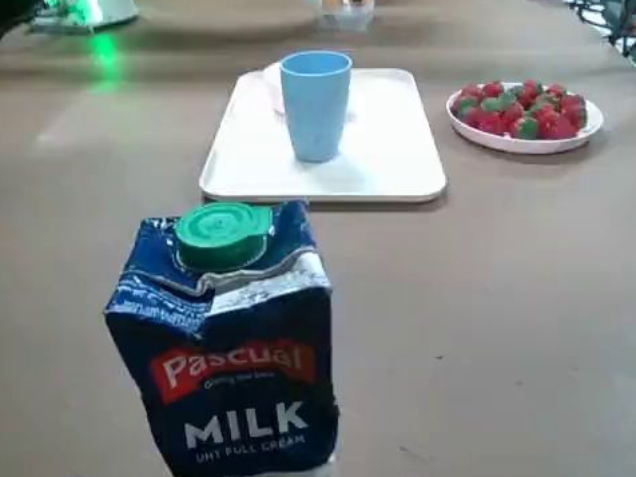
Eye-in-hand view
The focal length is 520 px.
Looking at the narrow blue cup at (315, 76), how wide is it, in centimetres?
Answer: 6.8 cm
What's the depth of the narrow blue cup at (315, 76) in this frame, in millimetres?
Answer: 529 mm
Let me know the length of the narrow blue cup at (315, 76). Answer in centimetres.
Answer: 12.1 cm
